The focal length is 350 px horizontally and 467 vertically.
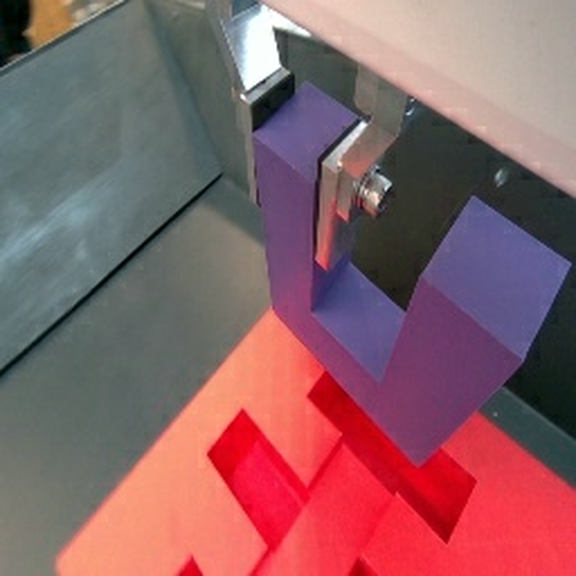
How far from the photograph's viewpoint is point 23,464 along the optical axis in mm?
312

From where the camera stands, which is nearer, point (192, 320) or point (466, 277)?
point (466, 277)

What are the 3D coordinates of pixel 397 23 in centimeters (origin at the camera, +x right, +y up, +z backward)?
(2.3, 3.9, -6.9)

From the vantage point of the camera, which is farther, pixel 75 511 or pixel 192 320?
pixel 192 320

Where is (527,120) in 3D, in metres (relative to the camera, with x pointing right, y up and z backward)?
(0.043, 0.022, -0.061)

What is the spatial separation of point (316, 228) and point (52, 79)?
0.431 metres

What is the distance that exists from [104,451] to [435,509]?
0.878ft

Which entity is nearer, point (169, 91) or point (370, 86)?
point (370, 86)

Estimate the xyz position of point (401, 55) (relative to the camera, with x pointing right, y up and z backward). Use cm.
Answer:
(2.4, 3.6, -7.1)

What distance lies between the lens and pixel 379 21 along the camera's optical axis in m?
0.071

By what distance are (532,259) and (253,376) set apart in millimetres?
192

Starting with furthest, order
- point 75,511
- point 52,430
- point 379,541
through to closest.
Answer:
point 52,430, point 75,511, point 379,541

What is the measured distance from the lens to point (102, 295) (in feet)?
1.322

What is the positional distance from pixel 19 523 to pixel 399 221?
0.370 m

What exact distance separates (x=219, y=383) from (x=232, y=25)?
18.8 cm

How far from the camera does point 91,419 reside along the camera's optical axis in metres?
0.324

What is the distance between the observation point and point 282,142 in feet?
0.414

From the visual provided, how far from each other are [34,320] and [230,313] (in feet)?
0.717

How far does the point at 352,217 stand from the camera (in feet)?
0.387

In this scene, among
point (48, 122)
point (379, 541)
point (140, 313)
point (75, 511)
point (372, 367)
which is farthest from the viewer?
point (48, 122)

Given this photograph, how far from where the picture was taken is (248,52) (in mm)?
123

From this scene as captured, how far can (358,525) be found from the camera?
0.207 m

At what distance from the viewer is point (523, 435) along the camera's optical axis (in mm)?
258
